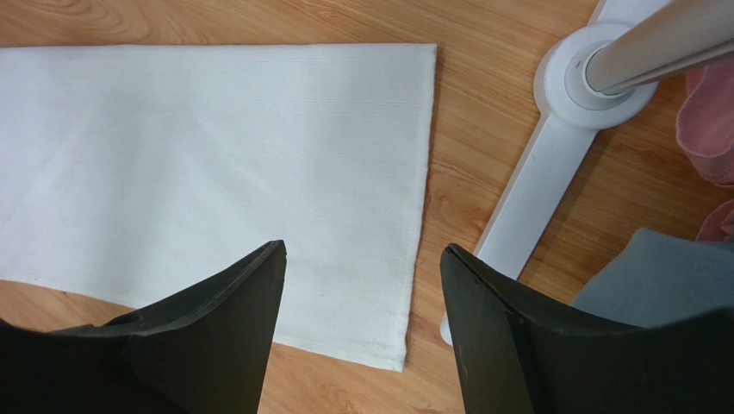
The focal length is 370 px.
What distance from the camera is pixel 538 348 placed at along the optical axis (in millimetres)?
65

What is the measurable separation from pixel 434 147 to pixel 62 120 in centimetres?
35.8

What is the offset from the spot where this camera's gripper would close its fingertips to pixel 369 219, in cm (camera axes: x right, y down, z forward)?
(0.6, -0.6, 13.3)

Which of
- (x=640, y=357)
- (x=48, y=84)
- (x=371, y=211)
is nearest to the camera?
(x=640, y=357)

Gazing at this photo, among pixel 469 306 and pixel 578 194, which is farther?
pixel 578 194

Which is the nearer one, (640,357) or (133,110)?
(640,357)

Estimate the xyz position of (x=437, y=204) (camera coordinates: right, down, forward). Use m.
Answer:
(0.053, 0.000, 0.266)

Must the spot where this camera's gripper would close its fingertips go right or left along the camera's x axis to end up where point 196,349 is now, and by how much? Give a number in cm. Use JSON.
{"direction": "left", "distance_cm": 3.2}

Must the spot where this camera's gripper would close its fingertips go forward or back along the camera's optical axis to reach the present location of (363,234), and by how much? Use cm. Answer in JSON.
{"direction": "forward", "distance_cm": 13.6}

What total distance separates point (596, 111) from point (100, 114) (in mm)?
399

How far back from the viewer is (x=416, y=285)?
28.0cm

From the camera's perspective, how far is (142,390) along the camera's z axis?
59 mm

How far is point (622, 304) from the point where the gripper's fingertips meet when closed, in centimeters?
11.0

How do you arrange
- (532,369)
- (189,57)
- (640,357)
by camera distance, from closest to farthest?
(640,357) → (532,369) → (189,57)

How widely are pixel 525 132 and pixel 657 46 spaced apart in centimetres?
12.2

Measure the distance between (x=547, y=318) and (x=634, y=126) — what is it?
0.210 m

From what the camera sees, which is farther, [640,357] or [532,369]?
[532,369]

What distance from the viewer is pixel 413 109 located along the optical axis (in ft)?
0.850

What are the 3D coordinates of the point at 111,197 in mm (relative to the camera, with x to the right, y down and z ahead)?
(-241, -7, 354)

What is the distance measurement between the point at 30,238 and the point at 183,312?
1.484 ft

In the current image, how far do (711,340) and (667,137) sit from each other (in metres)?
0.241

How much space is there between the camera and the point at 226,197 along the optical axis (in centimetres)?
31.6

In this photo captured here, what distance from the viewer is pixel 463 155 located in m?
0.255

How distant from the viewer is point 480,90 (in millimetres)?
245

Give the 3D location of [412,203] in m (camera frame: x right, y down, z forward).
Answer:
(0.036, 0.000, 0.270)

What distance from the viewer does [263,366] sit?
0.388 feet

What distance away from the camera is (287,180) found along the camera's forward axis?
297 millimetres
